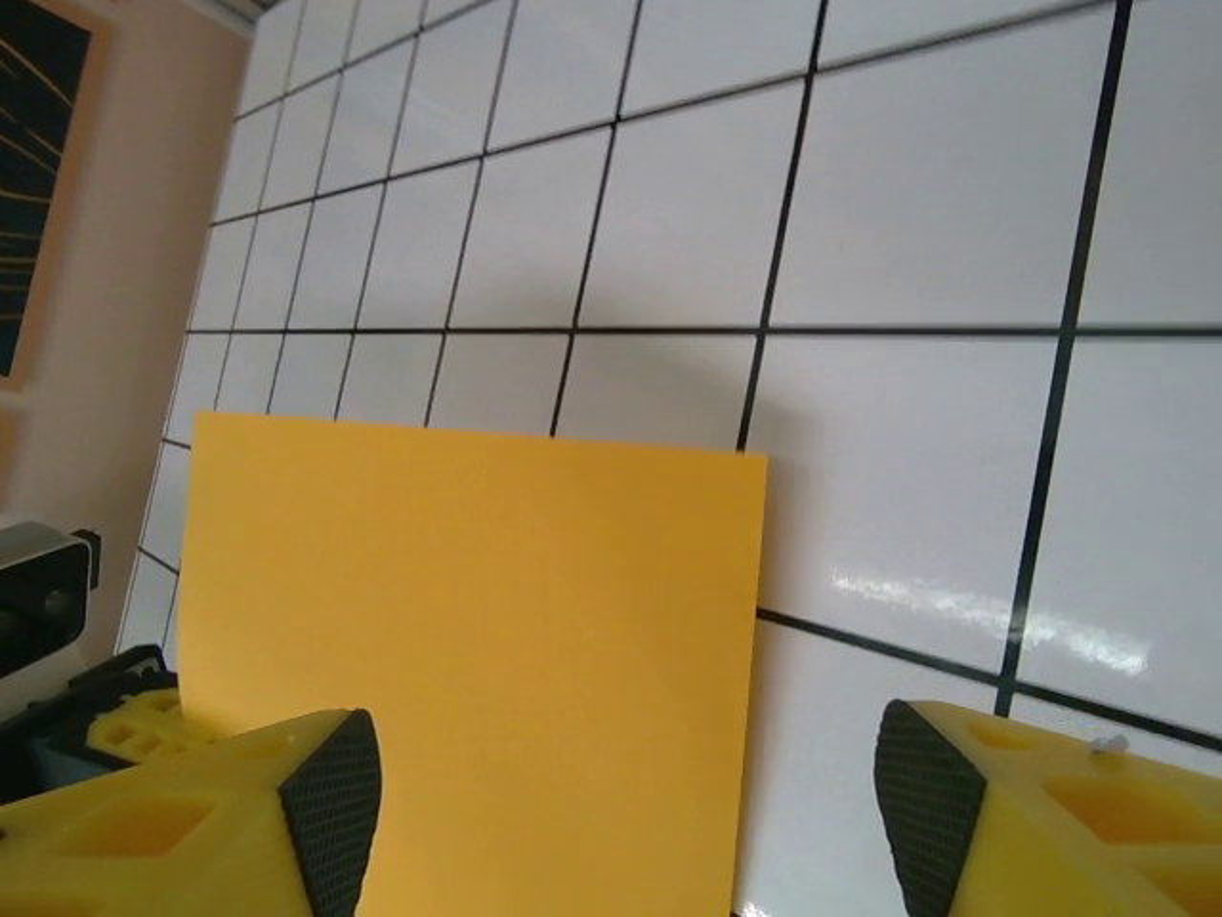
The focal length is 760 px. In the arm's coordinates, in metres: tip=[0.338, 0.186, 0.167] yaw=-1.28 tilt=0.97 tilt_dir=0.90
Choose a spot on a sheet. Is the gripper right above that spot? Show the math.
Sheet: at (476, 650)
Spot straight below the gripper: (992, 701)
Offset right in the image ≈ -0.129 m
Offset up in the image ≈ 0.018 m
Image right, in the arm's axes = (cos(yaw), sin(yaw)) = (cos(-1.28), sin(-1.28)) = (0.287, -0.958)
Image up, in the arm's axes = (-sin(yaw), cos(yaw)) = (0.958, 0.287)
Move = offset right × image right + offset up × image up = -0.129 × (0.287, -0.958) + 0.018 × (0.958, 0.287) = (-0.020, 0.129) m
Goal = tip + move = (0.338, 0.186) + (-0.020, 0.129) = (0.318, 0.315) m
Length of the move = √((-0.020)² + 0.129²) = 0.131 m
Lined up (within 0.02 m)? 0.131 ≥ 0.02, so no
